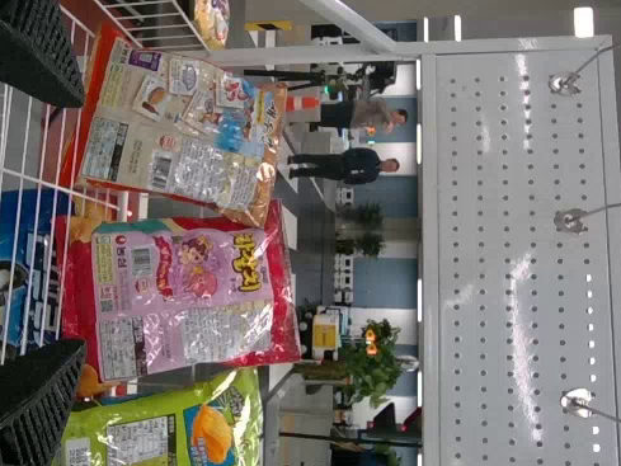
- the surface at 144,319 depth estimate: 46.1 centimeters
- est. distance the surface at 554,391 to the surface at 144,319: 39.8 centimeters
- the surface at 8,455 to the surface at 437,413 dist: 46.3 centimeters
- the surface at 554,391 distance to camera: 49.8 centimeters
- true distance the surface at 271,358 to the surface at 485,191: 28.4 centimeters
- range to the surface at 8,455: 10.9 centimeters
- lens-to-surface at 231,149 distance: 52.1 centimeters
